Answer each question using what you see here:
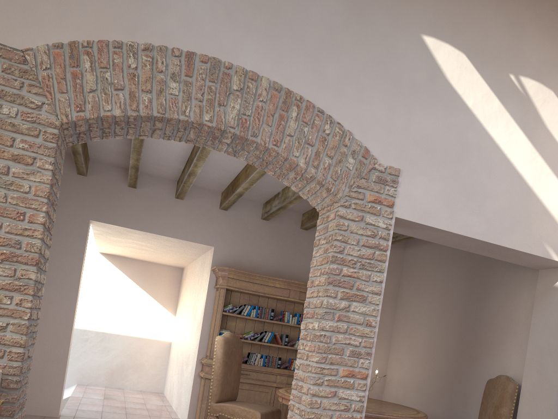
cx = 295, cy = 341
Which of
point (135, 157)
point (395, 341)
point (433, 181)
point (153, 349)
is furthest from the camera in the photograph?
point (153, 349)

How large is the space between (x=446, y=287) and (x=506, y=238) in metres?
2.05

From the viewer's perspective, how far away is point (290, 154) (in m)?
3.28

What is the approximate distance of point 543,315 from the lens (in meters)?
4.44

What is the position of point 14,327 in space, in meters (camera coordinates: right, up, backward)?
(-1.57, 0.08, -2.76)

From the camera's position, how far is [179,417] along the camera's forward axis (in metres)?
6.66

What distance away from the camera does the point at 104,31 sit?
2861 mm

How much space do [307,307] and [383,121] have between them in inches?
56.2

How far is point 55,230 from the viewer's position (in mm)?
5429

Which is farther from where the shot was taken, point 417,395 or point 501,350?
point 417,395

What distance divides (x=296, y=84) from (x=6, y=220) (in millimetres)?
1985

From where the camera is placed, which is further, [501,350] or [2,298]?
[501,350]

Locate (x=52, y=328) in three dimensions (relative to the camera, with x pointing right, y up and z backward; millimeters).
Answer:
(-2696, 143, -5464)

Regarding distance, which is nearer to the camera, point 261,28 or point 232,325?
point 261,28

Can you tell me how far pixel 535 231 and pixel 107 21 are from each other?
3400 millimetres

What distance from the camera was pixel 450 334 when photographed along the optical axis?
18.9ft

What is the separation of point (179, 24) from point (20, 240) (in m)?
1.61

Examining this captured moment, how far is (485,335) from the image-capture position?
5219 millimetres

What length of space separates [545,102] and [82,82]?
347cm

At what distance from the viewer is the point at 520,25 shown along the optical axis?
388 cm

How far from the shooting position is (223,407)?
4.76 metres

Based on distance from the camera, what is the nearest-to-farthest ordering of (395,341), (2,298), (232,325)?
(2,298) → (232,325) → (395,341)

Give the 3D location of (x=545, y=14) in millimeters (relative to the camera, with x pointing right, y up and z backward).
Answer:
(2004, 2619, -3959)
